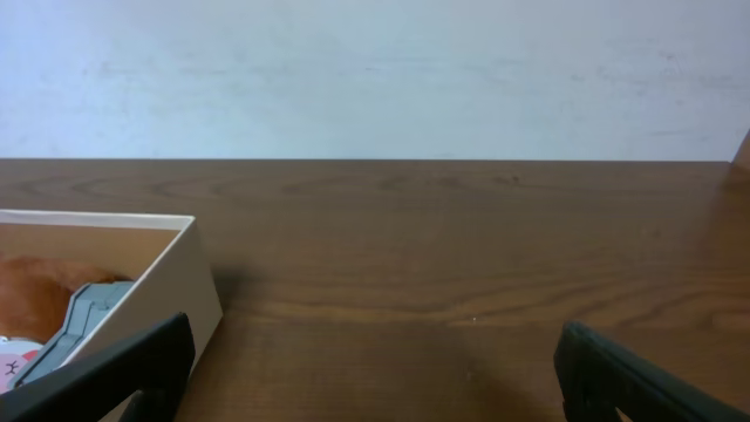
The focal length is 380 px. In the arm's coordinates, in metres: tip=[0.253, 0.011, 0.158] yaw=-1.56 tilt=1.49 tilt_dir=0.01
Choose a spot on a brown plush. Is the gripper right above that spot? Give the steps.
Brown plush: at (40, 280)
Where the gripper would land: below the picture
Offset right in the picture: about -0.219 m
Offset up in the picture: about 0.123 m
Picture right, in the arm's axes = (cos(yaw), sin(yaw)) = (cos(-1.56), sin(-1.56)) = (0.011, -1.000)
Picture up, in the arm's axes = (-sin(yaw), cos(yaw)) = (1.000, 0.011)
Move = offset right * picture right + offset up * picture up = -0.219 * (0.011, -1.000) + 0.123 * (1.000, 0.011) = (0.121, 0.220) m
New position = tip + move = (0.253, 0.011) + (0.121, 0.220) = (0.374, 0.231) m
Length of the move = sqrt(0.121^2 + 0.220^2) = 0.251 m
Lined up (within 0.02 m)? 0.251 >= 0.02, so no
